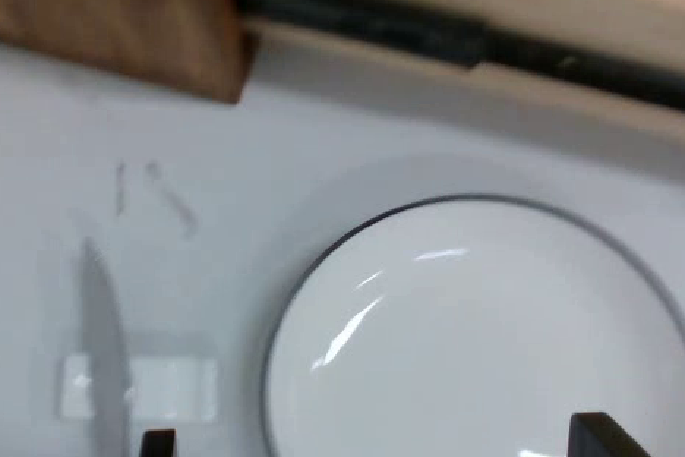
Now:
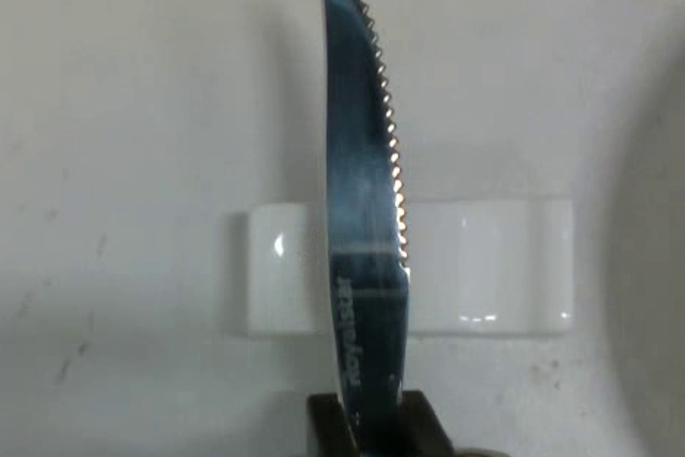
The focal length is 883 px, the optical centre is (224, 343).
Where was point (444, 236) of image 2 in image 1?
[155, 374]
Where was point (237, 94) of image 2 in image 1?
[68, 298]
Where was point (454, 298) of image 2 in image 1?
[158, 404]
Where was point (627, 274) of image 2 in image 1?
[250, 397]
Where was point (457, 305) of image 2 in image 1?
[160, 408]
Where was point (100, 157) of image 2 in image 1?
out of view
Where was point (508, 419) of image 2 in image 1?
out of view
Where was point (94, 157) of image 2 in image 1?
out of view
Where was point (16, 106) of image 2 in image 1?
out of view
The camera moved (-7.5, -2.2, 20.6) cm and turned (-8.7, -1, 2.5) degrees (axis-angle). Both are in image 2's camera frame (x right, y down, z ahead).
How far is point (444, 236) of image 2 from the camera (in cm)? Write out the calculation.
Match in image 1: (155, 374)
Lens distortion: small
With the camera's turn undone = (155, 374) rotated by (8.7, 1, -2.5) degrees = (169, 242)
Parallax in x = 169 - 444 = -275 px
Pixels from centre = 169 - 224 = -55 px
Depth = (focal length × move right - pixels from centre × move ahead) / parallax = (883 × (-7.5) - (-55) × 20.6) / (-275) = (-6622.5 - (-1133)) / (-275) = -5489.5 / (-275) = 20.0 cm
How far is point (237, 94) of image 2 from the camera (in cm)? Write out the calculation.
Match in image 1: (68, 298)
Lens distortion: small
With the camera's turn undone = (68, 298) rotated by (8.7, 1, -2.5) degrees = (76, 169)
Parallax in x = 76 - 237 = -161 px
Pixels from centre = 76 - 224 = -148 px
Depth = (focal length × move right - pixels from centre × move ahead) / parallax = (883 × (-7.5) - (-148) × 20.6) / (-161) = (-6622.5 - (-3048.8)) / (-161) = -3573.7 / (-161) = 22.2 cm
